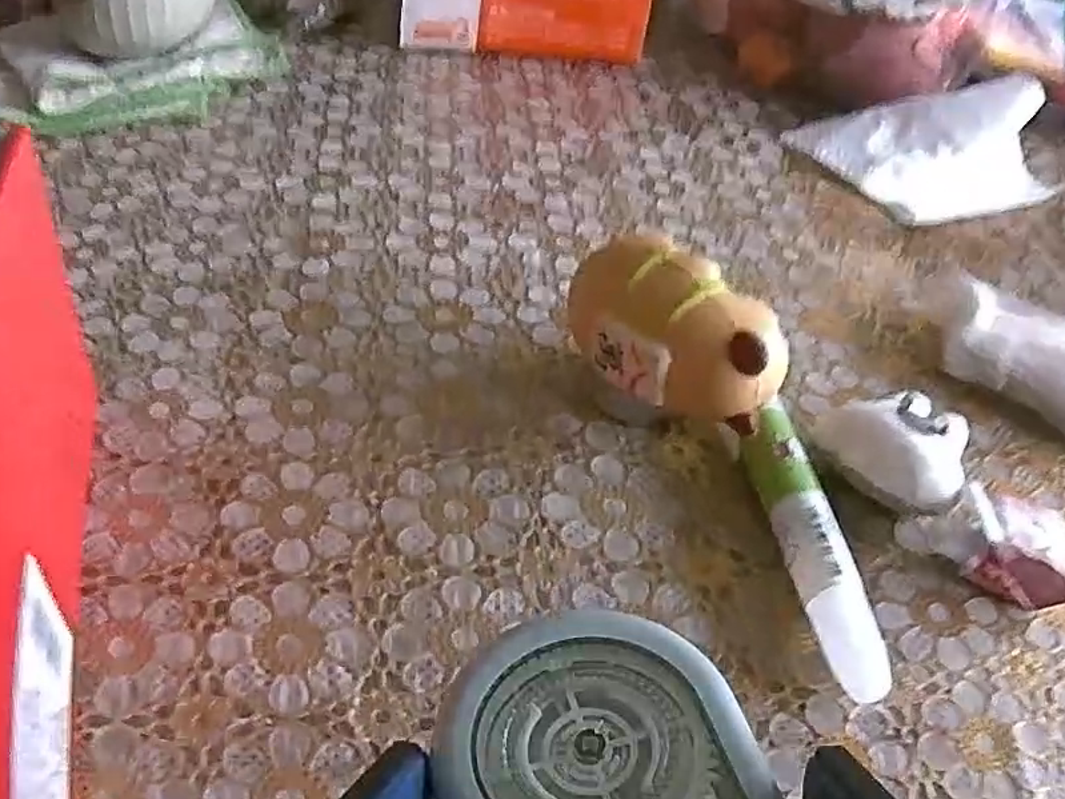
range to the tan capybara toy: 28.3 centimetres
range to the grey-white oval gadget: 14.8 centimetres
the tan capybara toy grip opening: 6.7 centimetres
